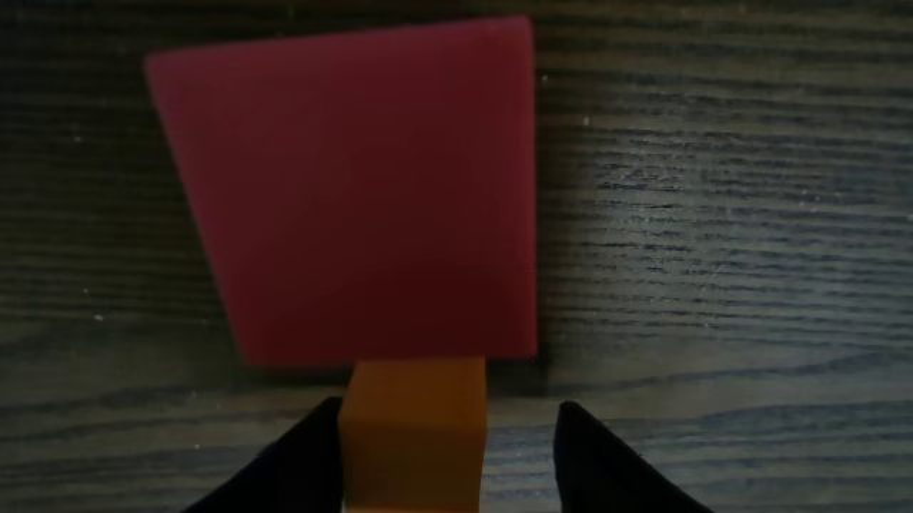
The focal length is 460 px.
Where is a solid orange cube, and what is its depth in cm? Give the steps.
Pixel: (414, 415)
Opposite edges: (340, 434), (485, 434)
Span in the image = 485 - 340 = 145 px
Physical span ≈ 2.6 cm
Distance from the camera = focal length × physical span / span in the image = 460 × 2.6 / 145 = 8.2 cm
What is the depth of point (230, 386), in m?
0.111
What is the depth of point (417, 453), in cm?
8.2
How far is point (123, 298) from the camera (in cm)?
10.2
